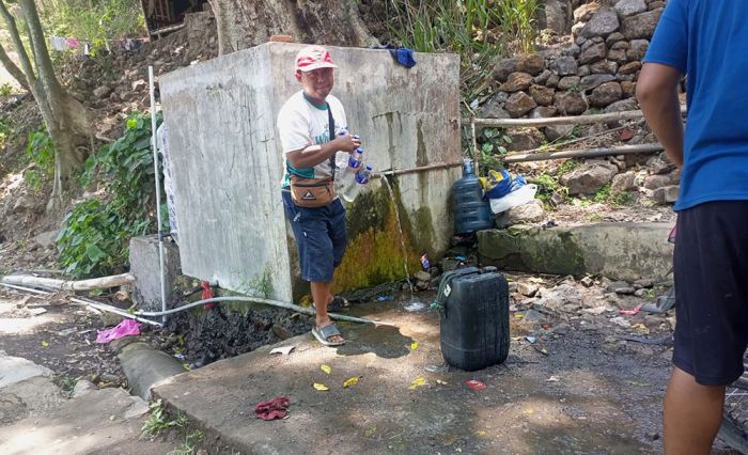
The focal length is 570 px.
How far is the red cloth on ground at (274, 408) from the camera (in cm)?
286.7
